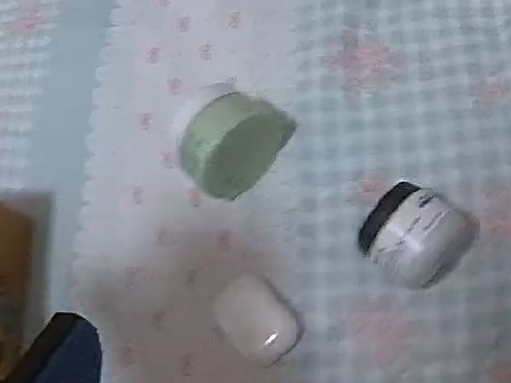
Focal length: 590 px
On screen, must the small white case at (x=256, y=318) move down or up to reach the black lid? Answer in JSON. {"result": "up"}
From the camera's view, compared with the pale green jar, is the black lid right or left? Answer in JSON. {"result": "right"}
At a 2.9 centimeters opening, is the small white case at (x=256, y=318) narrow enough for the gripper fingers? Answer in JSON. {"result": false}
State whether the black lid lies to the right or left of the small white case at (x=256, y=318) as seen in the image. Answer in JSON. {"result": "right"}
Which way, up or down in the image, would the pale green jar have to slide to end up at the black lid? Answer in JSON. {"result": "down"}
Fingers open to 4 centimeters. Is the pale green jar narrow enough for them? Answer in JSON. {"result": false}
